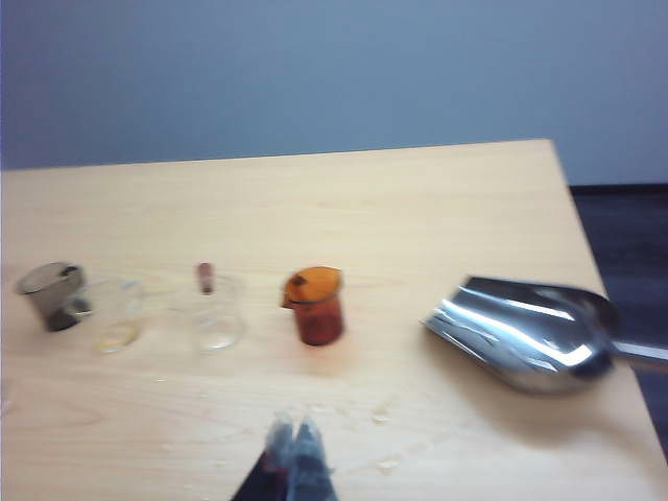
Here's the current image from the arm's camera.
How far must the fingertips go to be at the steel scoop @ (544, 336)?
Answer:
That's about 36.4 centimetres.
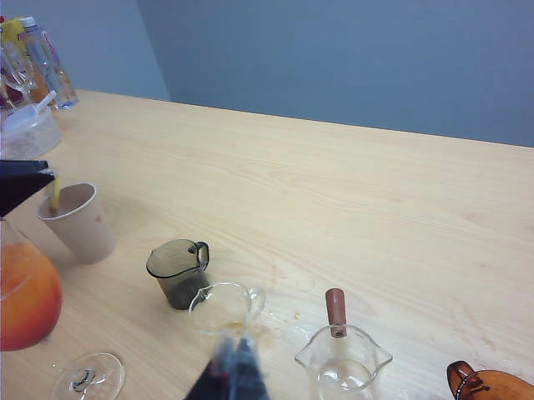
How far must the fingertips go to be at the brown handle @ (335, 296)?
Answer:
That's about 28.5 centimetres.
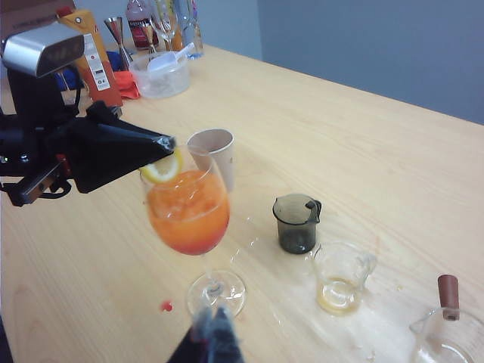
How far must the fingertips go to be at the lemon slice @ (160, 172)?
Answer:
That's about 23.2 centimetres.
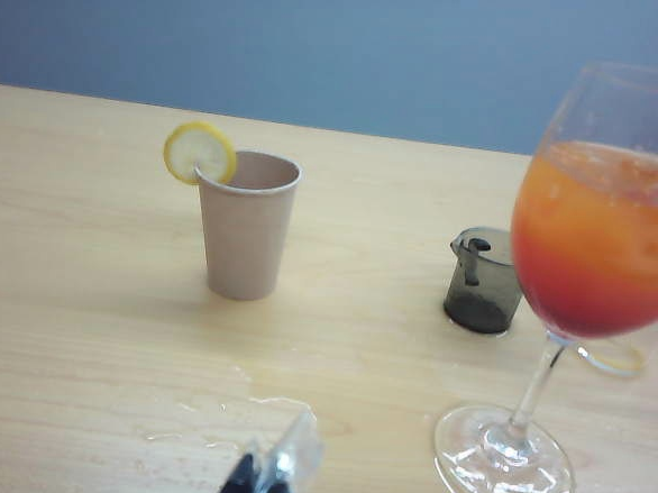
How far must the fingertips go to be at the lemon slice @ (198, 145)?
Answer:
That's about 28.3 centimetres.
